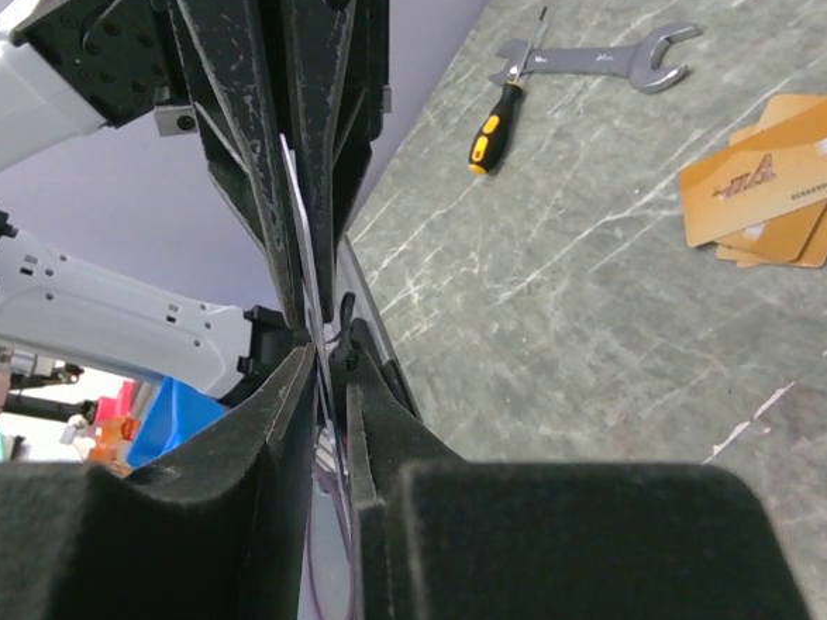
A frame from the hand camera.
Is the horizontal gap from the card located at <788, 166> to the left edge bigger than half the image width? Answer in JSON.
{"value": "yes"}
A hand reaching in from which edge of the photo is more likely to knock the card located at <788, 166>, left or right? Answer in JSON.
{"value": "right"}
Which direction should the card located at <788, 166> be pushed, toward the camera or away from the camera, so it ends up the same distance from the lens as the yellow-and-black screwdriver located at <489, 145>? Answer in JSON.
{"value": "away from the camera"}
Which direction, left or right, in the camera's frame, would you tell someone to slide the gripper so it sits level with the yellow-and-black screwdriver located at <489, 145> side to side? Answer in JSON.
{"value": "right"}
